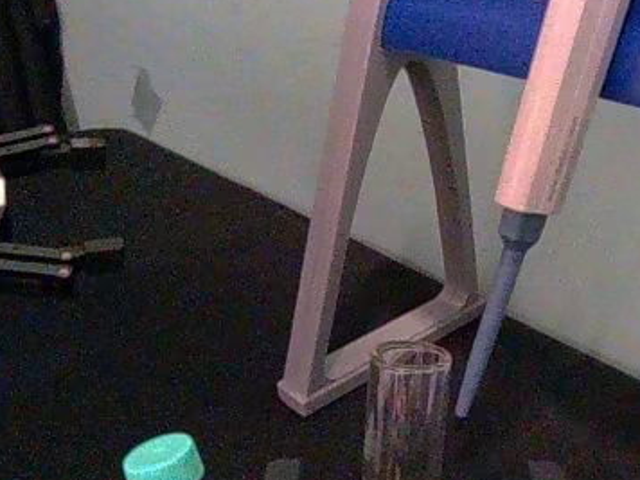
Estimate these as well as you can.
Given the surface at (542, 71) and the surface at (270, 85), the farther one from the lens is the surface at (270, 85).
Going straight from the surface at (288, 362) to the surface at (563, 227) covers 19.3cm.
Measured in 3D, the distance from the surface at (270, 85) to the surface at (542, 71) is 41.4cm.
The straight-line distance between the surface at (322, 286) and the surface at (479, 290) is 16.7cm.
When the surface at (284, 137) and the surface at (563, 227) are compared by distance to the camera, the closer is the surface at (563, 227).
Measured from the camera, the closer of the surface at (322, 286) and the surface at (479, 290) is the surface at (322, 286).
